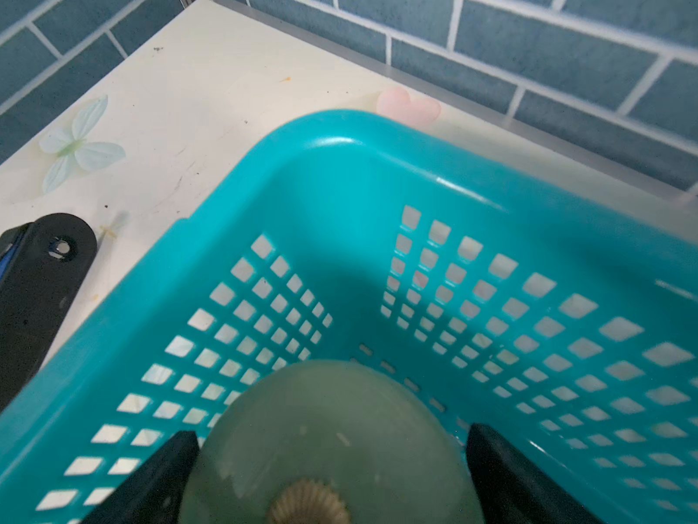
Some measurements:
The teal basket at column 355, row 132: how far above or below the gripper axis, as the wrist camera sees it? Go 8.2 centimeters up.
Looking down the gripper's axis, how far ahead of the tips is the teal basket at column 355, row 132? 4.6 centimeters along the approach axis.
